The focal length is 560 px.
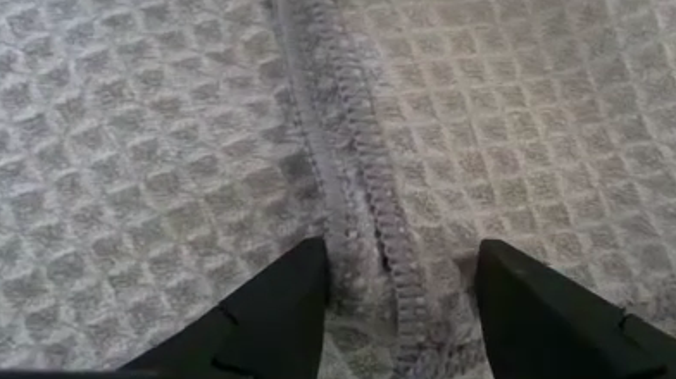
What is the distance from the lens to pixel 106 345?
105 millimetres

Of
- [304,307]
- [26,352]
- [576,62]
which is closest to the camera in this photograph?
[304,307]

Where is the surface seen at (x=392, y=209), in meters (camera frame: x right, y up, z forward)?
(0.011, -0.004, 0.111)

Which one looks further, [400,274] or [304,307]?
[400,274]

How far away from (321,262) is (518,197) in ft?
0.165

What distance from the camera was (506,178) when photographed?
119mm

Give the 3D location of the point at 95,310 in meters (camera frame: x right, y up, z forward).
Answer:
(-0.045, -0.023, 0.106)

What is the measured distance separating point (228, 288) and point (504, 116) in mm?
70

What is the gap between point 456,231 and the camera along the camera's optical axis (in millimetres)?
113

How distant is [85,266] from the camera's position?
0.350 feet

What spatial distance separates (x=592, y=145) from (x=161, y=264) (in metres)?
0.096

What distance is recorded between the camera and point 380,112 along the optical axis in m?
0.116

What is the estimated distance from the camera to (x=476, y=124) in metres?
0.121

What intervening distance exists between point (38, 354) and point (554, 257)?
0.102 meters

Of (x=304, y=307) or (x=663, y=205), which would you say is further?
(x=663, y=205)

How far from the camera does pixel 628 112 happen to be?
4.89 inches

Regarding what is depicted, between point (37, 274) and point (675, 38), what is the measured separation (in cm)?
14.1

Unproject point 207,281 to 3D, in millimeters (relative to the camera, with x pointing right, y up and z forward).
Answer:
(-25, -18, 110)

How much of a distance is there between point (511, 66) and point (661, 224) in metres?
0.048

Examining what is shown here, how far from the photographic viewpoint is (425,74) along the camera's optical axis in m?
0.122

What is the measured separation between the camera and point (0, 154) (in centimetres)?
10.8

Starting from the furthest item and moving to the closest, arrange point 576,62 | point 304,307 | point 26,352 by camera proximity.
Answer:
point 576,62, point 26,352, point 304,307
